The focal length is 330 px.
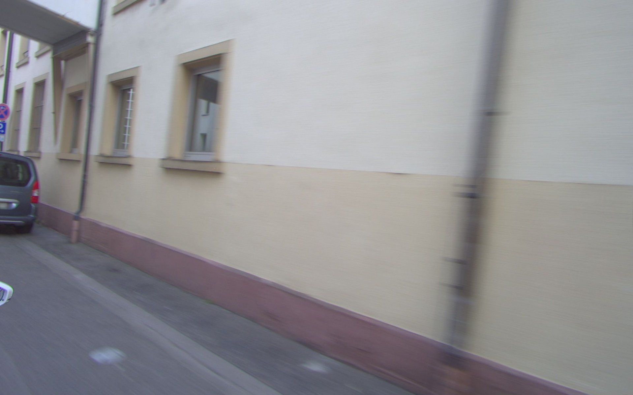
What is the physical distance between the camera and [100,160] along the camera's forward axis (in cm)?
657

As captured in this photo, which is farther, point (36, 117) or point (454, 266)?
point (36, 117)

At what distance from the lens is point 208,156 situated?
4849 millimetres

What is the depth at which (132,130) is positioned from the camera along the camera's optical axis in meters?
5.93

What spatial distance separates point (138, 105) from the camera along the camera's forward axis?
5.91 meters

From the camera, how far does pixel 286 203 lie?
3704 millimetres

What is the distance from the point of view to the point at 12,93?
11539mm

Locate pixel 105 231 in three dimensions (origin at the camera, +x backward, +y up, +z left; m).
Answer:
(-6.35, -0.48, 4.14)

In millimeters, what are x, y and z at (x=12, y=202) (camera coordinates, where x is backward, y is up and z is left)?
(-7052, 74, 6632)

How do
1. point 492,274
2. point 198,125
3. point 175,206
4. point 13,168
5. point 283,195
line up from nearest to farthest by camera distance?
1. point 492,274
2. point 283,195
3. point 175,206
4. point 198,125
5. point 13,168

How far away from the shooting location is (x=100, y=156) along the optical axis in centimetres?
654

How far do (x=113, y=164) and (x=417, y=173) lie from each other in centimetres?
603

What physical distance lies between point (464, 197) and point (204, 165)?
11.2ft

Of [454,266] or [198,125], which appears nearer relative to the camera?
[454,266]

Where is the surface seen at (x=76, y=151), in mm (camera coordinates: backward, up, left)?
(-8033, 1305, 5959)

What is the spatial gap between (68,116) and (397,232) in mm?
9194

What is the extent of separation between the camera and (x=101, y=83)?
697cm

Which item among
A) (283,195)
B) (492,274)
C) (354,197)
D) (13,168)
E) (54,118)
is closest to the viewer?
(492,274)

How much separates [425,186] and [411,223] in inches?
12.8

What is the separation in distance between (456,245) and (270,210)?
6.91ft

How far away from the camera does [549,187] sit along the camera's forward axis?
2.28 m

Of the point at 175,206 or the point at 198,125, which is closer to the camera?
the point at 175,206

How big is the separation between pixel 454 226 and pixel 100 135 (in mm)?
7180
